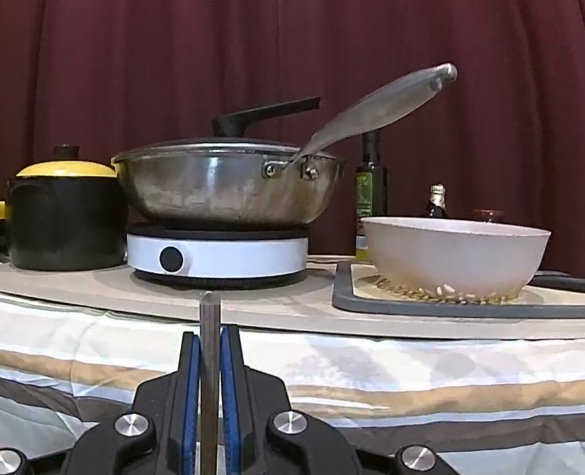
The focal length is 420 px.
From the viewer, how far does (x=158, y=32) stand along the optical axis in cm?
85.3

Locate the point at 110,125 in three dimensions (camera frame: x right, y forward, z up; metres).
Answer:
(-0.434, 0.905, 0.277)

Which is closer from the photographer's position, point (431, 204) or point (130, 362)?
point (130, 362)

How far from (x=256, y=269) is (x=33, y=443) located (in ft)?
1.11

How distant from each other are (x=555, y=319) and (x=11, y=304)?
0.64 m

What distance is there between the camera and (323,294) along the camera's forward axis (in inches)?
19.50

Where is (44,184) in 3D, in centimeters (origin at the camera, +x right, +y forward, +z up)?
(-35.8, 52.1, 8.1)

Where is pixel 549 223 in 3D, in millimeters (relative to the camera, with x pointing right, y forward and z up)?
(555, 756, 31)

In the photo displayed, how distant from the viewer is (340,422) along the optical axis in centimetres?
31.3

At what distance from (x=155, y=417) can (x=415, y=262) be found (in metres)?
0.36

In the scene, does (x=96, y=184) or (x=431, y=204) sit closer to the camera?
(x=96, y=184)

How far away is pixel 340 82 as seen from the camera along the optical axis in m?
0.82

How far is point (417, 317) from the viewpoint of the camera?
0.40m

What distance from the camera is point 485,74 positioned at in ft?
2.55

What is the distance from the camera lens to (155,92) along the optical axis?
0.88 m

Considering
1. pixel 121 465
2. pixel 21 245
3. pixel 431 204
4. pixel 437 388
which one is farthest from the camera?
pixel 431 204

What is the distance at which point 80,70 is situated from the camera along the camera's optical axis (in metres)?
0.86

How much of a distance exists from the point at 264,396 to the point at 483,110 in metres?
0.87

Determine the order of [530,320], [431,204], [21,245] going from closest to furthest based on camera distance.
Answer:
[530,320]
[21,245]
[431,204]

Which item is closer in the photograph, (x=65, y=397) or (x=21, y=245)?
(x=65, y=397)

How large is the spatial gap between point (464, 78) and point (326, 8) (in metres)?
0.33

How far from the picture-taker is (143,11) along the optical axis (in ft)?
2.81

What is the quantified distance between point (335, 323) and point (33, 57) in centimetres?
104.0
